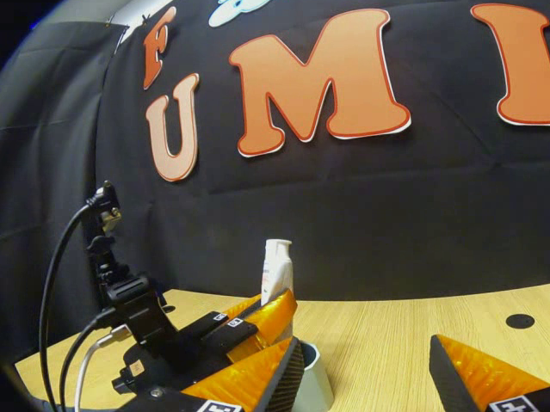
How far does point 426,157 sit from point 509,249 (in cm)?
24.5

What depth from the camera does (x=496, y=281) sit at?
1.217 feet

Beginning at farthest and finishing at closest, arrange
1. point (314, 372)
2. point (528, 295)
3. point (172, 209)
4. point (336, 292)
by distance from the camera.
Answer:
point (172, 209), point (336, 292), point (528, 295), point (314, 372)

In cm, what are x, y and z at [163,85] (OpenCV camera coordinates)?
(-36.2, -39.7, 70.3)

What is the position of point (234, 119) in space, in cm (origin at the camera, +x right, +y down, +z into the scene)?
(-9.9, -21.3, 57.8)

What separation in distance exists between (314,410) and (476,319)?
310 mm

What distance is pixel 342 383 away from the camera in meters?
0.278

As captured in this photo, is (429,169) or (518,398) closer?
(518,398)

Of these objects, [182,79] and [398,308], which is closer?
[398,308]

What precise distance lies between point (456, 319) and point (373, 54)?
1.800 feet

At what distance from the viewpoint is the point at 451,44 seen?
32.3cm

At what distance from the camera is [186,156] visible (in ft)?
2.239

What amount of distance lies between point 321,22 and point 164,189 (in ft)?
2.031

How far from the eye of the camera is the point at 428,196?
0.410 meters

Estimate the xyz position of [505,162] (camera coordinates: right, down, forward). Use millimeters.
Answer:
(362, -92, 323)

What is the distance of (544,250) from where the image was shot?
1.007ft

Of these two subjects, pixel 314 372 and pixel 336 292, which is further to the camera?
pixel 336 292

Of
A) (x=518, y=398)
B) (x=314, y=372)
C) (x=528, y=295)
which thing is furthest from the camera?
(x=528, y=295)

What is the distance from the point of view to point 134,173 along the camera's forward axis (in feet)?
2.765

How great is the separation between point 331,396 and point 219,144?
581 millimetres

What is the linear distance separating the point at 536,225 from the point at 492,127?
215 mm

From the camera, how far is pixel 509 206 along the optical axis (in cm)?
33.5

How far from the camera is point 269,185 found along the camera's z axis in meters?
0.567
